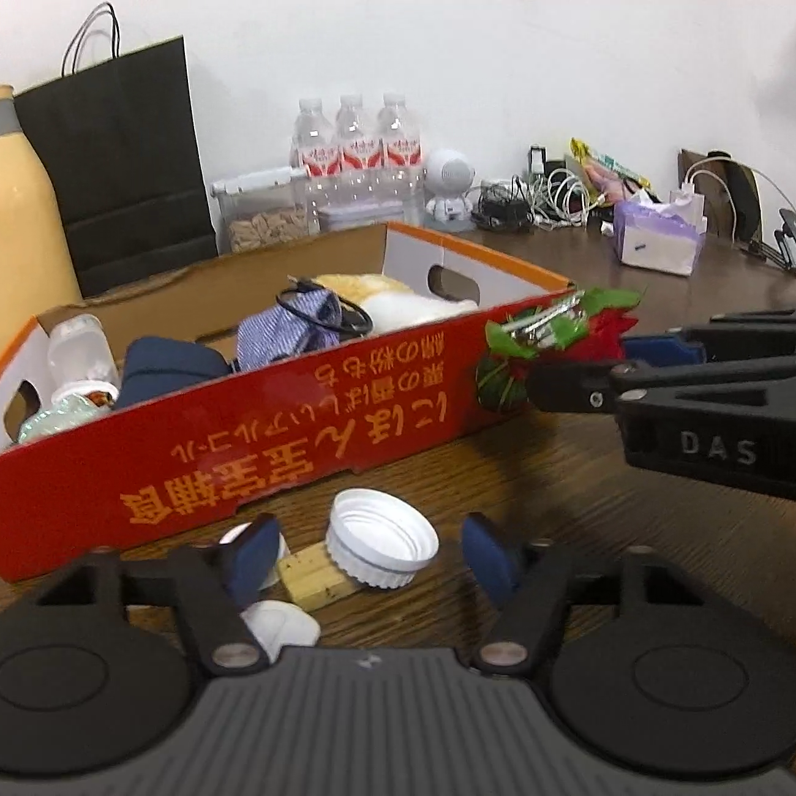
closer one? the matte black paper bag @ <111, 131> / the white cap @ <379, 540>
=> the white cap
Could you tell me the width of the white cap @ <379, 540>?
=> roughly 4 cm
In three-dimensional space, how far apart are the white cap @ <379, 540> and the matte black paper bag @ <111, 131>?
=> roughly 54 cm
